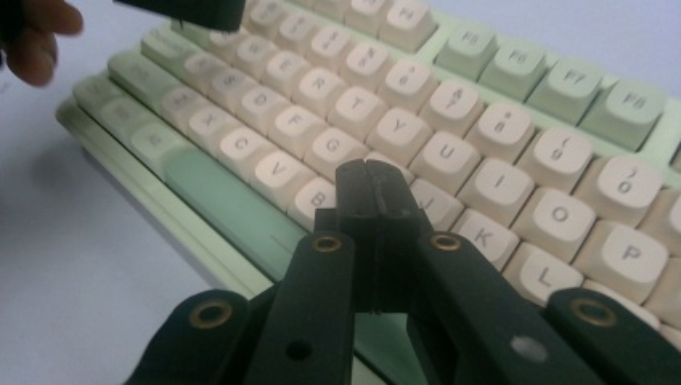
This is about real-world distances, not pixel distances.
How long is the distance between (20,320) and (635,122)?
0.731ft

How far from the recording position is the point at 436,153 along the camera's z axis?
0.11m

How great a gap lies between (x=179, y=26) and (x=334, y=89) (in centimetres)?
9.1

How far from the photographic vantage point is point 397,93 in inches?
4.96

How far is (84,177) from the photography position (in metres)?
0.16

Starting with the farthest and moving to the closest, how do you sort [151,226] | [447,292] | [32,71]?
[151,226]
[32,71]
[447,292]

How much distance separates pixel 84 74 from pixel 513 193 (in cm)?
22.7

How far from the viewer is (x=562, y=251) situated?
9.7 centimetres

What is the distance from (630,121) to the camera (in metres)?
0.11

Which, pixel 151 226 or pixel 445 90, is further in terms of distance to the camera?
pixel 151 226

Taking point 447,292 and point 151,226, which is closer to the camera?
point 447,292

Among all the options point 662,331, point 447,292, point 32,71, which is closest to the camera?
point 447,292

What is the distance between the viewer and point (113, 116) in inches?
5.57

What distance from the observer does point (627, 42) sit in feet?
0.56

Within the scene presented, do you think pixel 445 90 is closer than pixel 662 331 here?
No

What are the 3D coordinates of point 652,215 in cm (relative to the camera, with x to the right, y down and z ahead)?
(8.8, 0.6, 9.7)

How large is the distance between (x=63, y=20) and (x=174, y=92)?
0.131 ft

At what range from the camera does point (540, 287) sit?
9.2cm

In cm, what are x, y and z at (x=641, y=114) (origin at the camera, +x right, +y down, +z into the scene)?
(9.2, -2.4, 10.5)

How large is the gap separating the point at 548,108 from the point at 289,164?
0.297 ft

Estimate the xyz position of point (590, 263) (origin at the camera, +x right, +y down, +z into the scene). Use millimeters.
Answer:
(68, 19, 94)

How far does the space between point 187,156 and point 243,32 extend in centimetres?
6.5

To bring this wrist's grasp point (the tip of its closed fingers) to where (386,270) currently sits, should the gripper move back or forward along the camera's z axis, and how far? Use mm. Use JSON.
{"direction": "back", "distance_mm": 36}

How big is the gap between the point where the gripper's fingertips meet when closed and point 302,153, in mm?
34

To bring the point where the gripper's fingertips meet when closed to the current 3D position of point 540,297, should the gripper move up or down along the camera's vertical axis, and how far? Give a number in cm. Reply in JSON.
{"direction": "down", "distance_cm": 1.9}

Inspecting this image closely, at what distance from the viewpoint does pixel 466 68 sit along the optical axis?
130 millimetres

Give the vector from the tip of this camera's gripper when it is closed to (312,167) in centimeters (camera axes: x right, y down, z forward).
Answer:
(-1.8, -1.7, 1.0)
